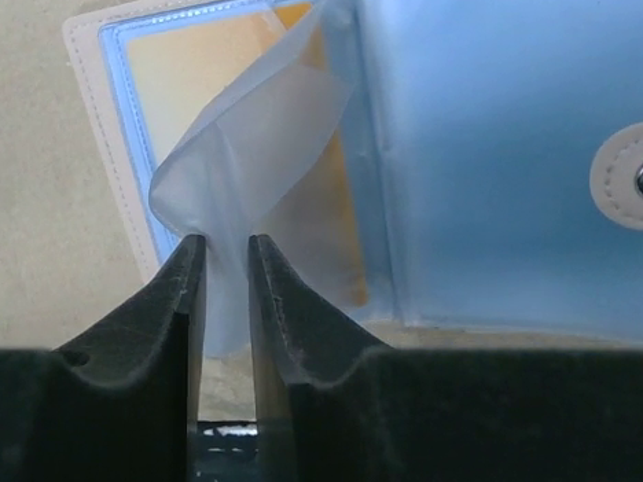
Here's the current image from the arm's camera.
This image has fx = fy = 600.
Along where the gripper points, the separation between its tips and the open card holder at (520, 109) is 21 millimetres.
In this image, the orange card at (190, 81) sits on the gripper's left.
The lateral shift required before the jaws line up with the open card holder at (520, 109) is 70 millimetres right.
